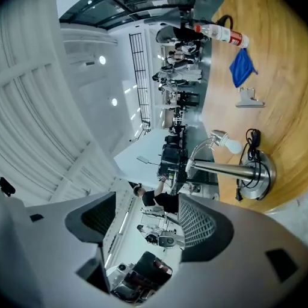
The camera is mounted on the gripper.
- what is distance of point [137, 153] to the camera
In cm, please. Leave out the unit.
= 419.9
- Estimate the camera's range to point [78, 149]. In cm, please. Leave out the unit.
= 159.3
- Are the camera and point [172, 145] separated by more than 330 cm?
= yes
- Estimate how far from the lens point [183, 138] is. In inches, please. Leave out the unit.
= 180.5
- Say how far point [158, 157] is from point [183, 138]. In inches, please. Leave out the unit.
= 67.9
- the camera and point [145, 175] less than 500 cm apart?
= yes
